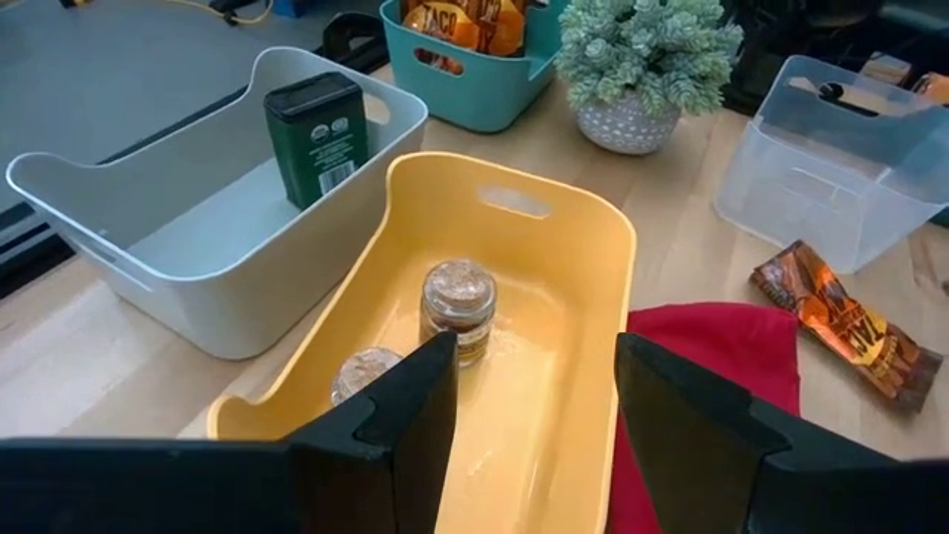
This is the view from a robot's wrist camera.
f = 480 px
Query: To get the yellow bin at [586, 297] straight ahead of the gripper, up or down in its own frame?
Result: down
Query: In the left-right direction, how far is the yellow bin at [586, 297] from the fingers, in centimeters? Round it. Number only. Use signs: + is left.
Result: -5
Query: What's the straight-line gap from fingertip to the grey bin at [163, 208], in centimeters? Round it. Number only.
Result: 31
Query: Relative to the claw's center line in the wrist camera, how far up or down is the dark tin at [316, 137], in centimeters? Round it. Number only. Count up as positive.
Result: +3
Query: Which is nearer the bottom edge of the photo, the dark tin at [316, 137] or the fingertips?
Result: the fingertips
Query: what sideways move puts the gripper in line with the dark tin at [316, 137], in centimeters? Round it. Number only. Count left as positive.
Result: +12
